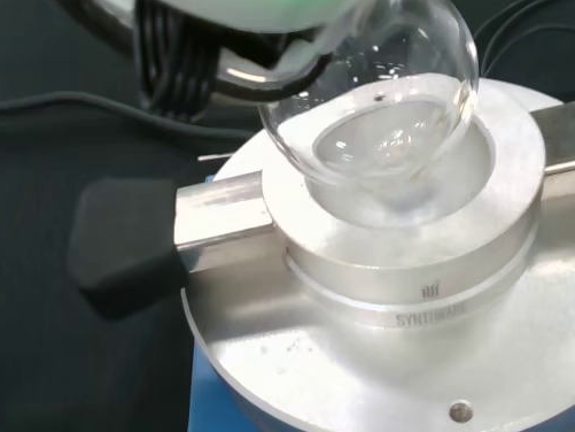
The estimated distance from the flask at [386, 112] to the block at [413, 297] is 5 cm.
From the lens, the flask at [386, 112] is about 15 cm away.
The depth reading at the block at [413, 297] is 18 cm.
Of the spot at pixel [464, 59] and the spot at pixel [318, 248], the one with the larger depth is the spot at pixel [318, 248].
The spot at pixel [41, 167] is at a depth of 41 cm.
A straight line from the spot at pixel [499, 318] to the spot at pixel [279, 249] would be 6 cm long.
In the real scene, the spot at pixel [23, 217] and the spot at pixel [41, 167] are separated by 4 cm, point to point.
